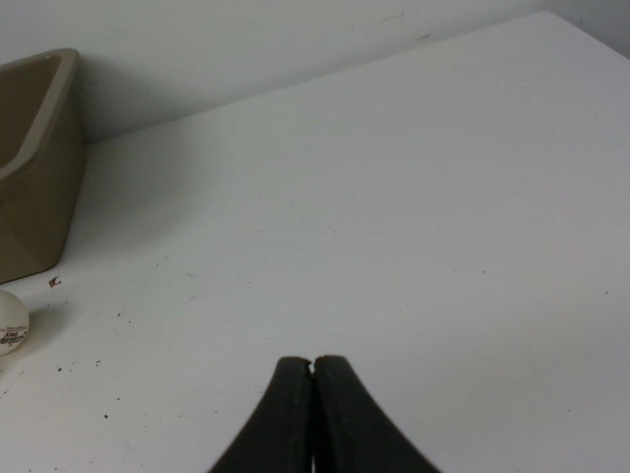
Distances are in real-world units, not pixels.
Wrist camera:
Distance from pixel (309, 136) to pixel (21, 392)?
Answer:
28 cm.
I'd like the distance from the camera to pixel (21, 392).
Answer:
33 cm.
From the camera, how far is pixel (309, 136)?
Answer:
49 cm.
Can you tell how much farther the camera is from pixel (111, 194) than from pixel (533, 326)?
Answer:
19 cm.
